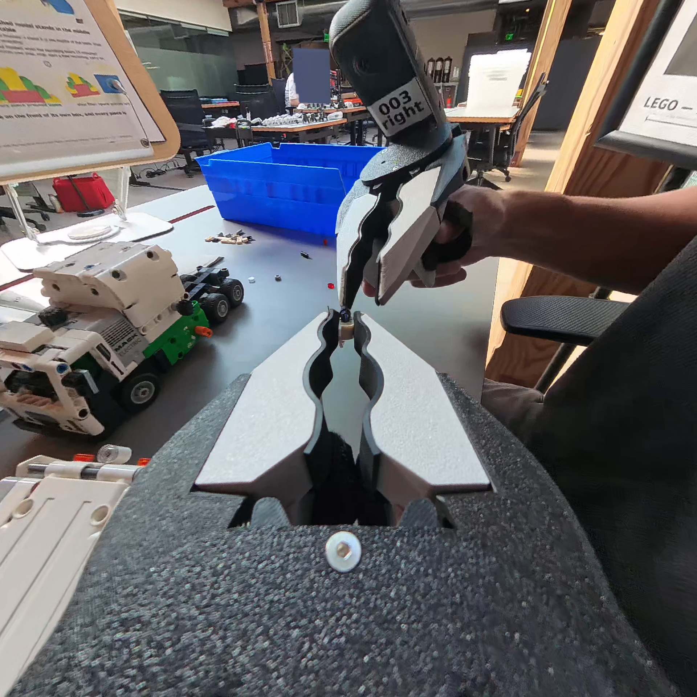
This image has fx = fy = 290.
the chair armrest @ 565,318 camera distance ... 0.373 m
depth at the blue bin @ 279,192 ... 0.477 m
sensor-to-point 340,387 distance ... 0.242 m
